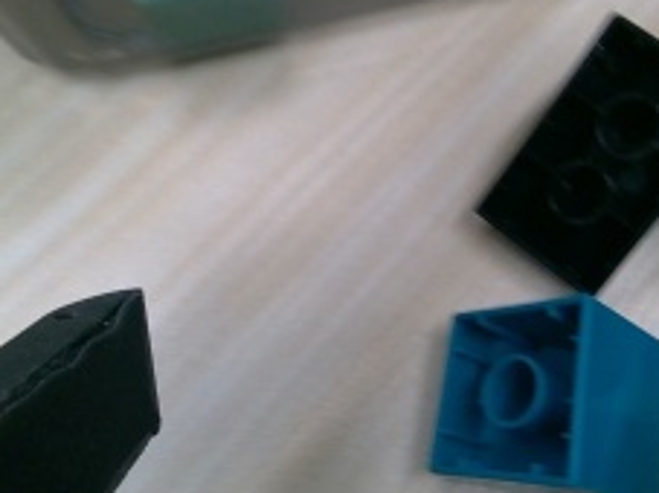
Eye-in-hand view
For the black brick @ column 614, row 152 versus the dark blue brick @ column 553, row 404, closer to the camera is the dark blue brick.
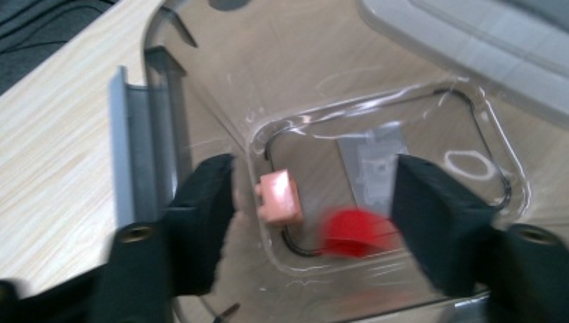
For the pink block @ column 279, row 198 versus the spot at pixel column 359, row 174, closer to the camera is the pink block @ column 279, row 198.
